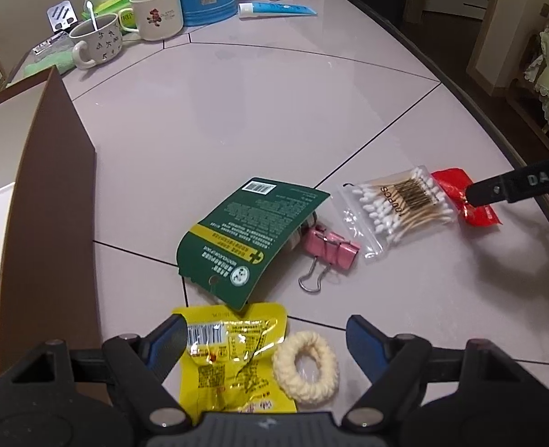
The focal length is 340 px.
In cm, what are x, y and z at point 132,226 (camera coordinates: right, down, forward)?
(-12.6, 0.2, 28.2)

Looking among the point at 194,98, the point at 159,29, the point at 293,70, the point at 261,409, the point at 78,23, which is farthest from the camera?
the point at 78,23

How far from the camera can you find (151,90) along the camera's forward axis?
15.67 inches

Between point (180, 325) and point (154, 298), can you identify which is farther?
point (154, 298)

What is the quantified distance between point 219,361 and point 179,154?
0.211 m

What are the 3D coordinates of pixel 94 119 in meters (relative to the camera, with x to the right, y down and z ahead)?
(-0.227, -0.135, 0.372)

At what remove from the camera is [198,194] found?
300 mm

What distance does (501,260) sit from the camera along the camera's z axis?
0.261 meters

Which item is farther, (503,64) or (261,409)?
(503,64)

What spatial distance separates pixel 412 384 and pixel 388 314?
180 millimetres

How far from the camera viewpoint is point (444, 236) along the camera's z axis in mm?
275

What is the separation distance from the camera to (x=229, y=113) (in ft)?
1.193

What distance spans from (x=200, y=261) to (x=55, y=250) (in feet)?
0.349

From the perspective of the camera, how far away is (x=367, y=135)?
344 millimetres

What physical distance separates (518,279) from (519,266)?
0.047ft

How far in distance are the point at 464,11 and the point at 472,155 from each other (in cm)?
333.1

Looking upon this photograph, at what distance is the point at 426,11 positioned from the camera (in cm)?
243.8

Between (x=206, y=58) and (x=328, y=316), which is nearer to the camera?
(x=328, y=316)

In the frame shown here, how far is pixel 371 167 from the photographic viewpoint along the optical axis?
319 mm

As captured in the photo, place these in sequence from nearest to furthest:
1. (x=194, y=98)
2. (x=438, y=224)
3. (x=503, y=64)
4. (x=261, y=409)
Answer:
(x=261, y=409)
(x=438, y=224)
(x=194, y=98)
(x=503, y=64)

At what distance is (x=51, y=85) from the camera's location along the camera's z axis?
227 mm

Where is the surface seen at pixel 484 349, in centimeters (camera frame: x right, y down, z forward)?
(6.1, 3.5, 7.9)

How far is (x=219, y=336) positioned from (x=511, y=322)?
0.241 meters
